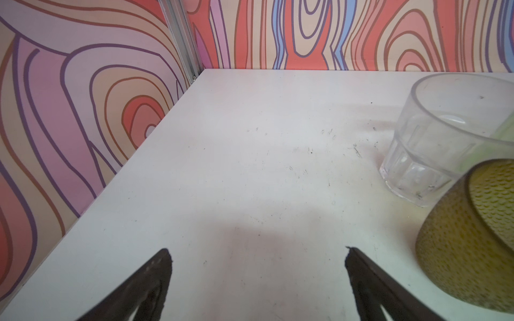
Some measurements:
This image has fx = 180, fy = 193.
distance camera the dimpled olive tumbler
A. 4 inches
B. 7 inches
A

How far do I need to slide sideways to line up with the dimpled olive tumbler?
A. left by 5 inches
B. right by 5 inches
B

